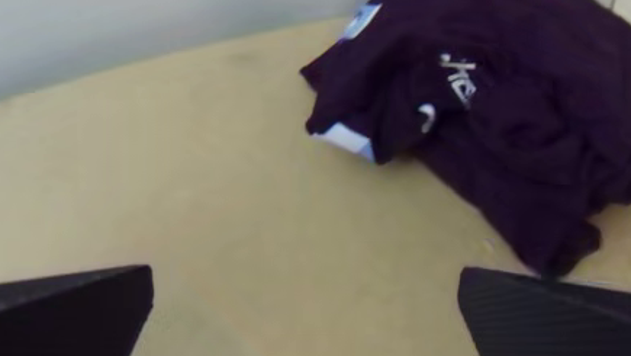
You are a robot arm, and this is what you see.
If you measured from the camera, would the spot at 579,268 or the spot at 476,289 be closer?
spot at 476,289
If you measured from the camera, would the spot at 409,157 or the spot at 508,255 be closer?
spot at 508,255
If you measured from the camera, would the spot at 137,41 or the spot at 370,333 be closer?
spot at 370,333
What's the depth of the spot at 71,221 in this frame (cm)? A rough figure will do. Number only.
39
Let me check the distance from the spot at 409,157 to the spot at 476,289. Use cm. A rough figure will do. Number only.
30
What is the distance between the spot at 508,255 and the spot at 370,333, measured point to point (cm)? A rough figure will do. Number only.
11
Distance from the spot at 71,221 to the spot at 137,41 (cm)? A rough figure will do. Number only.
26
